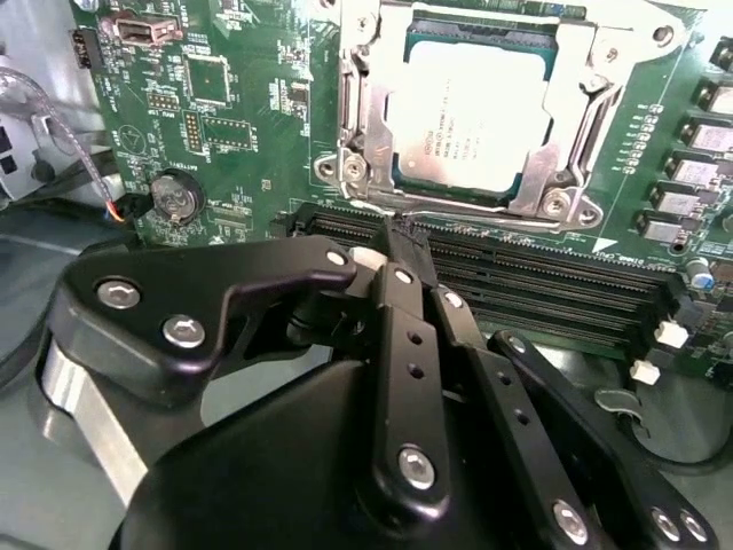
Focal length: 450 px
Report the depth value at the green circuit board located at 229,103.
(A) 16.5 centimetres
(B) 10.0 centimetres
(A) 16.5 centimetres

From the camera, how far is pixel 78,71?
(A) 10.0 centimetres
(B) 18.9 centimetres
(B) 18.9 centimetres

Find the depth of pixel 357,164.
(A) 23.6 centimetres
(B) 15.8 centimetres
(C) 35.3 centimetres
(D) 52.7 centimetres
(B) 15.8 centimetres

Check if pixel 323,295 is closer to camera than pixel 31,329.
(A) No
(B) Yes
(B) Yes

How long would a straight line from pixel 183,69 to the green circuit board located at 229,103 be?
2.0 centimetres

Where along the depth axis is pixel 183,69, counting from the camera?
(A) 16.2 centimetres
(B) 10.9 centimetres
(A) 16.2 centimetres

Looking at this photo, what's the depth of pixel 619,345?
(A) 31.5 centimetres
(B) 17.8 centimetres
(B) 17.8 centimetres

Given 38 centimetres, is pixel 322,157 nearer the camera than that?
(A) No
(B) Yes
(B) Yes

